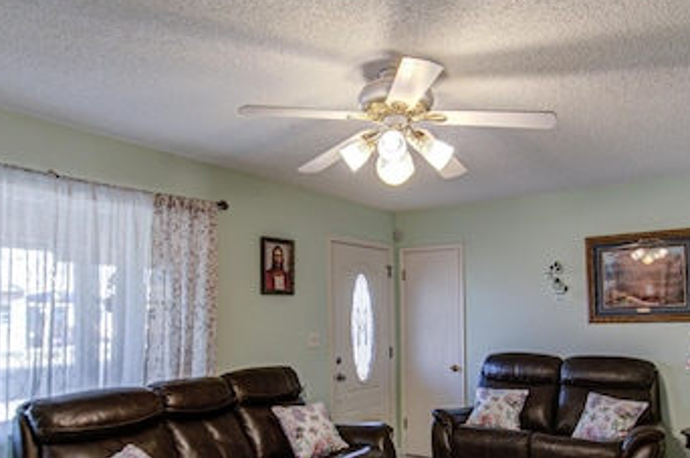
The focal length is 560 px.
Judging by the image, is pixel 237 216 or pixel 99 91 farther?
pixel 237 216

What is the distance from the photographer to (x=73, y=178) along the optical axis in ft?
11.0

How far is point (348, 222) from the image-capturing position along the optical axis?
527cm

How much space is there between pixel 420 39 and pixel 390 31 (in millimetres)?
130

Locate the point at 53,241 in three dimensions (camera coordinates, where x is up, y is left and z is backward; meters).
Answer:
(-0.09, 1.56, -3.21)

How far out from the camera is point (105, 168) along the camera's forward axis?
3.54 metres

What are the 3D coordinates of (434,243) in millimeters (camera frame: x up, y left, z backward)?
(-163, -924, -5580)

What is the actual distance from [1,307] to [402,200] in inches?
129

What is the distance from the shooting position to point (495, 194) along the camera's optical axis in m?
4.94

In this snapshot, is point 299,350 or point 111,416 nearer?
point 111,416

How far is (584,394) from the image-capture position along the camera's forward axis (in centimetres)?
419

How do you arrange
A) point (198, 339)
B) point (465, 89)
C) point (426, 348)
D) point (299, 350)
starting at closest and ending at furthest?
point (465, 89) → point (198, 339) → point (299, 350) → point (426, 348)

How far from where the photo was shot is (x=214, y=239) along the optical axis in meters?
3.99

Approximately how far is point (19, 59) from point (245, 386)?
227cm

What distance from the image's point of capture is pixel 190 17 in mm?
2098

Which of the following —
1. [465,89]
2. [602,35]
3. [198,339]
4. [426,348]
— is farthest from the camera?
[426,348]

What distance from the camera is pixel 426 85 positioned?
2.15m

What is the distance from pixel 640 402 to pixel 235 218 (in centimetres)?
330

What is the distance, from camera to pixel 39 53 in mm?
2445

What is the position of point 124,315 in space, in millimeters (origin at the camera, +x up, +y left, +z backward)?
(-541, 1309, -3465)

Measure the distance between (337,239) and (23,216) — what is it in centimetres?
258

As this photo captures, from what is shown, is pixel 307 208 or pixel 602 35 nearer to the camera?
pixel 602 35

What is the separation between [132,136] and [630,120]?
286 centimetres
